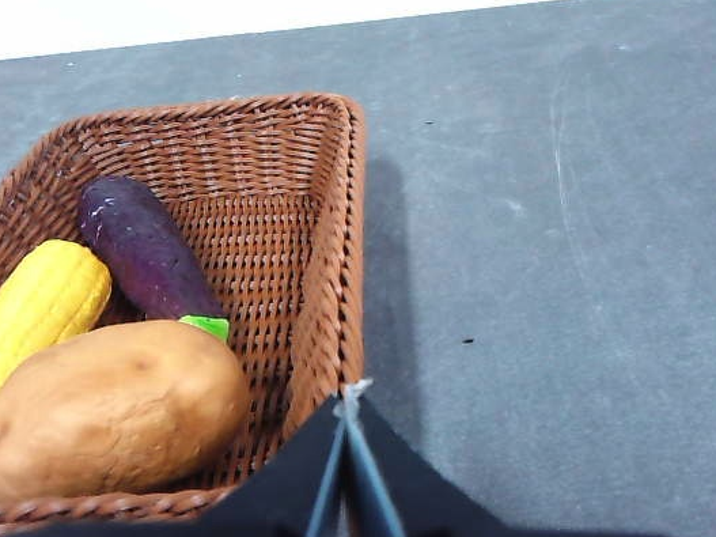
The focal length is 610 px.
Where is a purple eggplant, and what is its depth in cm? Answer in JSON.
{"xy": [146, 250], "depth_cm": 28.4}
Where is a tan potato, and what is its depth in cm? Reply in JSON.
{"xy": [113, 411], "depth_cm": 19.2}
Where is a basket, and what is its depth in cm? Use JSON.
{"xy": [330, 224], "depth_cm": 26.7}
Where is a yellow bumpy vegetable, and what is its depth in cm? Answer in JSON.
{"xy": [3, 352], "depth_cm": 23.4}
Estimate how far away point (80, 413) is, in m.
0.190
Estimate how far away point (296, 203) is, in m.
0.380
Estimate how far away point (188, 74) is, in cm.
60.6
